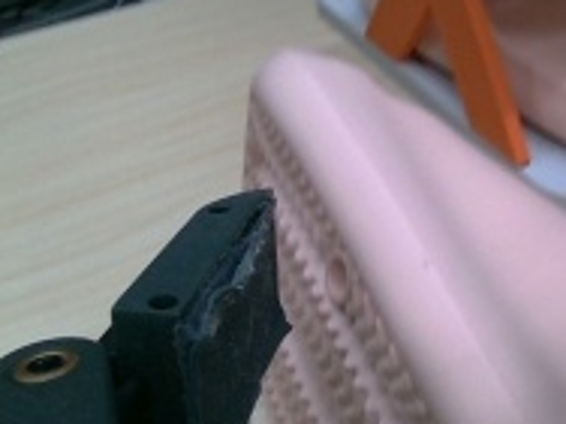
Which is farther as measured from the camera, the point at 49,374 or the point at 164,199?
the point at 164,199

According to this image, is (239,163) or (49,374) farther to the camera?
(239,163)

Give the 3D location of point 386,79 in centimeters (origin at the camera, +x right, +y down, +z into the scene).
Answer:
(5.8, -7.3, 35.8)

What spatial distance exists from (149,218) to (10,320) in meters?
0.067

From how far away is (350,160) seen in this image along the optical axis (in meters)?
0.141

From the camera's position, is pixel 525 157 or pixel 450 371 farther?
pixel 525 157

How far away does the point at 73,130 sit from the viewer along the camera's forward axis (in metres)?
0.371

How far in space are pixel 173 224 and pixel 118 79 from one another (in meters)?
0.140

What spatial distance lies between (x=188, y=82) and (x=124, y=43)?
0.073 m

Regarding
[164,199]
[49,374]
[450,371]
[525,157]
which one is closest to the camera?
[49,374]

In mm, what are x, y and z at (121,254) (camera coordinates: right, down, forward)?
(-65, 18, 292)

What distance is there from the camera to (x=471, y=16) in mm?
260

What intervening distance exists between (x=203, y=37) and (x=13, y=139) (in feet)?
0.421

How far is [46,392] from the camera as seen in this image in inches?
2.67

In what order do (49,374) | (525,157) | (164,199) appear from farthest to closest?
(164,199), (525,157), (49,374)

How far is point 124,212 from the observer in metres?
0.312

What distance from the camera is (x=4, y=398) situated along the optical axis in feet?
0.222

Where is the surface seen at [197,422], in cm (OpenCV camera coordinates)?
(-0.9, 2.3, 7.4)

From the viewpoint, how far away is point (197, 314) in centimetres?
7.6

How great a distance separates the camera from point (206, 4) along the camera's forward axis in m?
0.466

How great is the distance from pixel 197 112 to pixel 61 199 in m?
0.082

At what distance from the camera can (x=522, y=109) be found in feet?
0.919

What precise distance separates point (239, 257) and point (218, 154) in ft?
0.817
